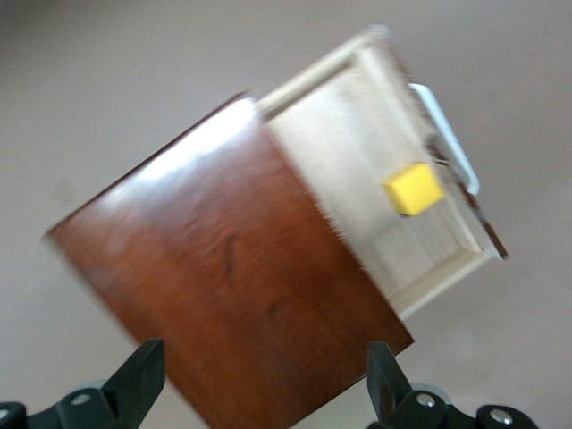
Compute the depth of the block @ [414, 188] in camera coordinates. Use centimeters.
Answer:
Its depth is about 44 centimeters.
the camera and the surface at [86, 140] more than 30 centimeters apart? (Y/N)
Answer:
Y
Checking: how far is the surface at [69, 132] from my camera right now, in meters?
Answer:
Close to 0.54 meters.
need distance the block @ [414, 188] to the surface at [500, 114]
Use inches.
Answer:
Looks like 11 inches.
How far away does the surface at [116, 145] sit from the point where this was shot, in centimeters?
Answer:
55 centimeters.
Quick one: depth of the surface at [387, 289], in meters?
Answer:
Approximately 0.49 meters.
